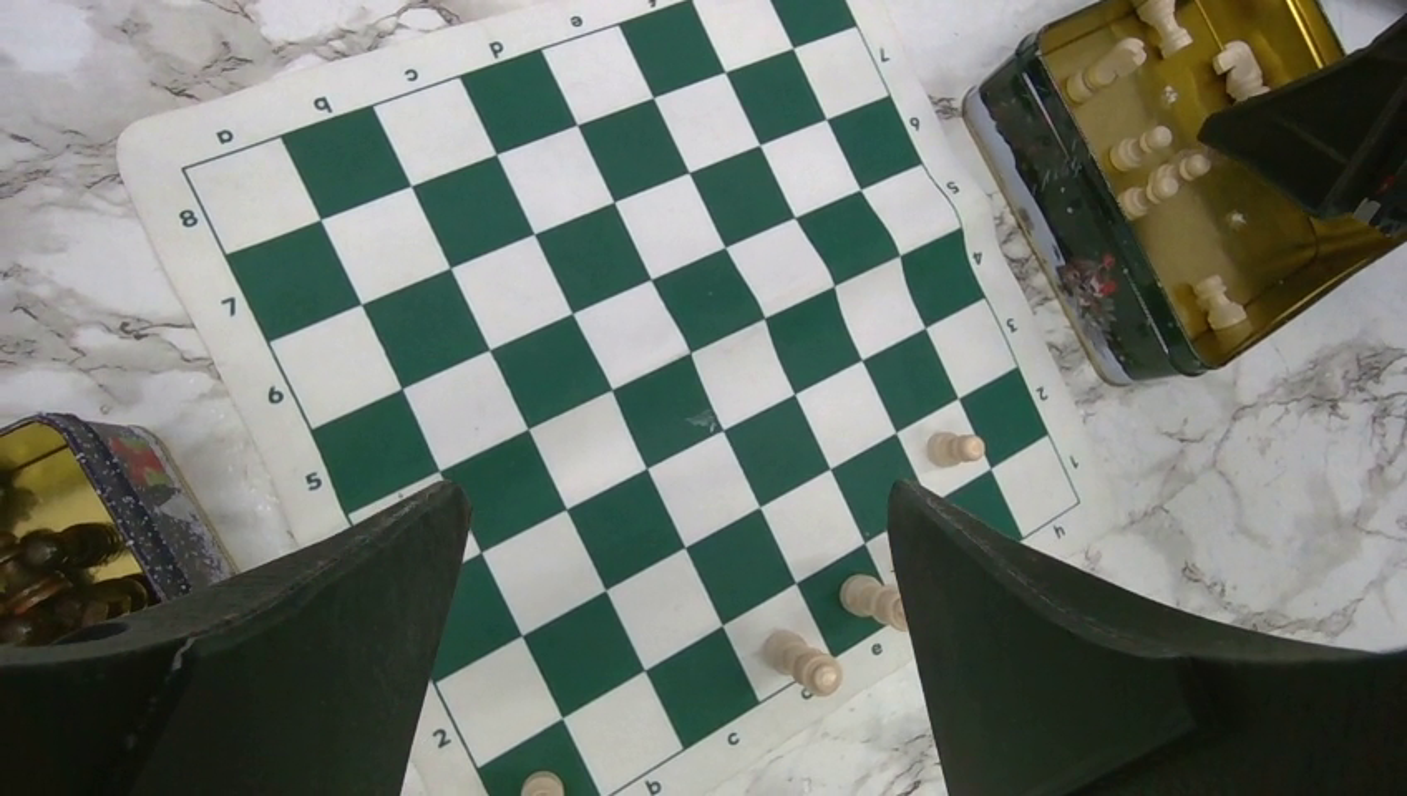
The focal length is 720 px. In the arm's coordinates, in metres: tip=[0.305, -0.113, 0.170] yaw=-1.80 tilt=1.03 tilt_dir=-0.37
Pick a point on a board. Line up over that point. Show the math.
Board: pixel (578, 252)
Going straight down, the gripper lands at: (603, 505)
Gap right in the image ≈ -0.013 m
Gap up in the image ≈ 0.105 m
Image right, in the arm's axes = (cos(yaw), sin(yaw)) = (cos(-1.80), sin(-1.80)) = (-0.227, -0.974)
Image up, in the arm's axes = (-sin(yaw), cos(yaw)) = (0.974, -0.227)
Move = gap right · image right + gap up · image up = -0.013 · (-0.227, -0.974) + 0.105 · (0.974, -0.227) = (0.105, -0.011) m
Goal = tip + move = (0.305, -0.113) + (0.105, -0.011) = (0.410, -0.124) m
Distance to move = √(0.105² + (-0.011)²) = 0.106 m
Lined up to begin with (within 0.02 m)? 0.106 ≥ 0.02, so no
